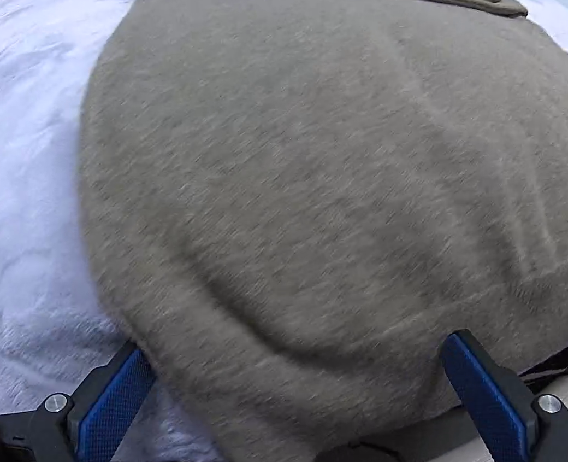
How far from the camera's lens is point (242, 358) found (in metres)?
0.086

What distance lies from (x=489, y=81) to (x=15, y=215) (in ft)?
0.710

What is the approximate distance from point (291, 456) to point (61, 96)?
0.528ft

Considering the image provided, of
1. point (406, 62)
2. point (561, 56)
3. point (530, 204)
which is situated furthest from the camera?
point (561, 56)

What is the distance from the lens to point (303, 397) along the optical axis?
0.287 ft

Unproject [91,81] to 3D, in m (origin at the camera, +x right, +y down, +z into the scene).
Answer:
(-0.078, -0.060, 0.110)

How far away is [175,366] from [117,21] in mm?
204

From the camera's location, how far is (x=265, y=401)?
0.280ft

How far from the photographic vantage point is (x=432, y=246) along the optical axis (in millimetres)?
95

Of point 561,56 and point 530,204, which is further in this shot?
point 561,56

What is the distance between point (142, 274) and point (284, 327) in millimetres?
41

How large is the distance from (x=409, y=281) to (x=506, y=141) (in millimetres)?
77

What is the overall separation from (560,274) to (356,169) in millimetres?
105

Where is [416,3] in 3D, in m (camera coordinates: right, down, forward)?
(0.109, -0.192, 0.220)

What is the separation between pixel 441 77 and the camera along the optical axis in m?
0.132

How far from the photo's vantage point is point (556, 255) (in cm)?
10.8

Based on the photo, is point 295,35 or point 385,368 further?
point 295,35

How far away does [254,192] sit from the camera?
93 millimetres

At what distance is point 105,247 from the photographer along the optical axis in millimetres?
86

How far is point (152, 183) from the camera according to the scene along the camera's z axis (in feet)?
0.296

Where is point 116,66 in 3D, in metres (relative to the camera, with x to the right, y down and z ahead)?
(-0.070, -0.067, 0.115)

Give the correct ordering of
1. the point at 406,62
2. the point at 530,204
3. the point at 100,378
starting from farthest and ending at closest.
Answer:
1. the point at 406,62
2. the point at 530,204
3. the point at 100,378

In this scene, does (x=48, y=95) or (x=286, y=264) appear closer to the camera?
(x=286, y=264)
